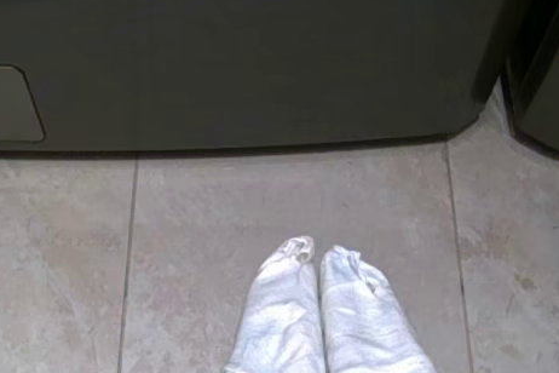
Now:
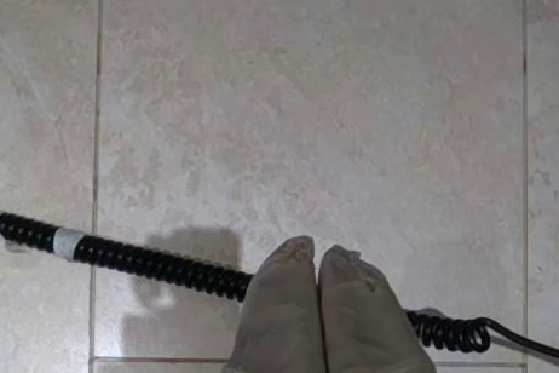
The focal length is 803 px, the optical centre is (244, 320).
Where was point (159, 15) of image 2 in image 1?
[174, 254]
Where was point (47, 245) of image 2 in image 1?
out of view
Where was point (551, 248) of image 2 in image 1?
out of view
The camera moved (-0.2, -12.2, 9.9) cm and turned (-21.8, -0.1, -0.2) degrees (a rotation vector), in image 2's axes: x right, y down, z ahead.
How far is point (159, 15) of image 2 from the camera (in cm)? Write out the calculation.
Match in image 1: (174, 254)
Lens distortion: small
Corrected for the turn = (174, 254) rotated by (21.8, 0.1, 0.2) degrees = (168, -81)
Disparity in y = -81 - 15 = -96 px
Pixels from centre = -81 - 320 = -401 px
Depth = (focal length * move down - pixels from centre * move ahead) / disparity = (803 * (-12.2) - (-401) * 9.9) / (-96) = (-9796.6 - (-3969.9)) / (-96) = -5826.7 / (-96) = 60.7 cm
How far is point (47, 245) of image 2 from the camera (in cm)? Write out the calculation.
Match in image 1: out of view, so can't triangulate
Depth by eye: about 58.0 cm
